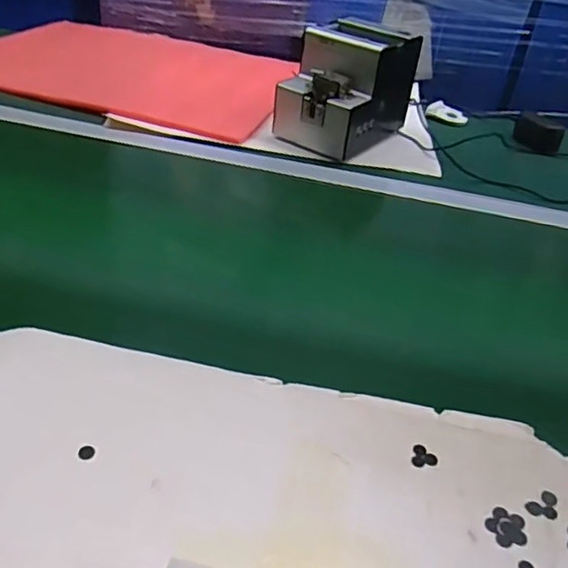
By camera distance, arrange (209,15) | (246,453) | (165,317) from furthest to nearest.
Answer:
(165,317), (209,15), (246,453)

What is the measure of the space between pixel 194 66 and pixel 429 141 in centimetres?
45.6

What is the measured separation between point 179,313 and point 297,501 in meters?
1.213

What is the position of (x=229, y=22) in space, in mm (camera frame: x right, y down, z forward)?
(-105, -505, 1121)

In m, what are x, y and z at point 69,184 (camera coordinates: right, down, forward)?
(-0.607, -0.281, 1.640)

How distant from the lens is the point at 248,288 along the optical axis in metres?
1.432

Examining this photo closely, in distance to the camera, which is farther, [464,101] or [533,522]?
[464,101]

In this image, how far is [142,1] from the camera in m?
1.141

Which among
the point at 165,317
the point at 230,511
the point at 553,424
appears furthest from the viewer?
the point at 165,317

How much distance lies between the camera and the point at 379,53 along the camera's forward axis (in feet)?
2.504

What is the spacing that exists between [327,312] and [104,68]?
0.707 metres

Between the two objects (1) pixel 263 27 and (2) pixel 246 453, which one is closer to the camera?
(2) pixel 246 453

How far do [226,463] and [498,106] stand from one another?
3.246 feet

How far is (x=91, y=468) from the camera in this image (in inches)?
15.11

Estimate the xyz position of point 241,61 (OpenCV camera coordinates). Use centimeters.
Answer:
(-7.9, -41.4, 107.9)

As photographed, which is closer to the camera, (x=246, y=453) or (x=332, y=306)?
(x=246, y=453)

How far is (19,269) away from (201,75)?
1020 mm

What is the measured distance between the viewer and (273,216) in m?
1.349

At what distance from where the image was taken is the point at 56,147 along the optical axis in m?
1.586

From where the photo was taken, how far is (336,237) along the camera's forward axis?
1.327m

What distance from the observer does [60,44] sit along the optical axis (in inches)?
41.49

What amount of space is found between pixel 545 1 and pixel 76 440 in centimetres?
105.9

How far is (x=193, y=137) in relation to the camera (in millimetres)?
845
